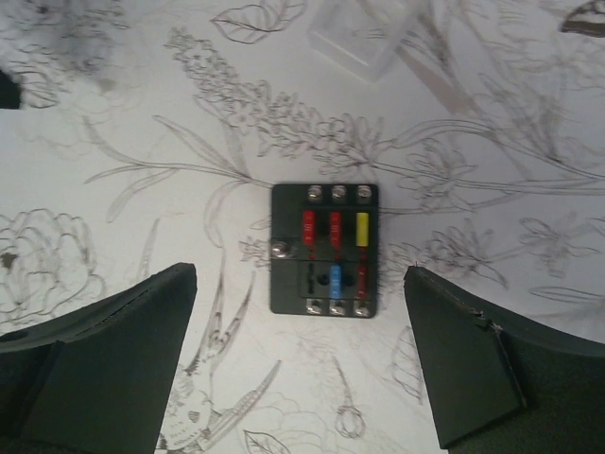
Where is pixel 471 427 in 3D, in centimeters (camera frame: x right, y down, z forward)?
(4.1, 4.9, 9.1)

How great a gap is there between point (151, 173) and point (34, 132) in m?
0.102

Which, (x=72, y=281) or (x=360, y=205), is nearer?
(x=360, y=205)

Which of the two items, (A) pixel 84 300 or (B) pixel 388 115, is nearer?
(B) pixel 388 115

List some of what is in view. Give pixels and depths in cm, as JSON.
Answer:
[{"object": "floral counter", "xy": [113, 123], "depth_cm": 26.6}]

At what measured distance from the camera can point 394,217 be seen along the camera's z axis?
0.774 ft

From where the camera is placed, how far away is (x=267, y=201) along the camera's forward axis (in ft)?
0.816

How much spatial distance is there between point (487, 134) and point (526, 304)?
106 millimetres

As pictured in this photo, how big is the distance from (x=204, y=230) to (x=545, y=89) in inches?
9.15

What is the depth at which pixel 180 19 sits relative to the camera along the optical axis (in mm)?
255

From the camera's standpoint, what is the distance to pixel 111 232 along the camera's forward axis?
269 mm

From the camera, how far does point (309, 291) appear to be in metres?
0.226

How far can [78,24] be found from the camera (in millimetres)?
268

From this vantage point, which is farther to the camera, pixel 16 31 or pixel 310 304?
pixel 16 31

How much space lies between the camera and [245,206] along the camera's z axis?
25.2 centimetres

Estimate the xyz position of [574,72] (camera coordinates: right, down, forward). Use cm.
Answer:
(15.8, -9.2, 21.7)

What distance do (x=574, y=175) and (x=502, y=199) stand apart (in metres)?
0.042

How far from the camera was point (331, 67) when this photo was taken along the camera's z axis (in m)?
0.239
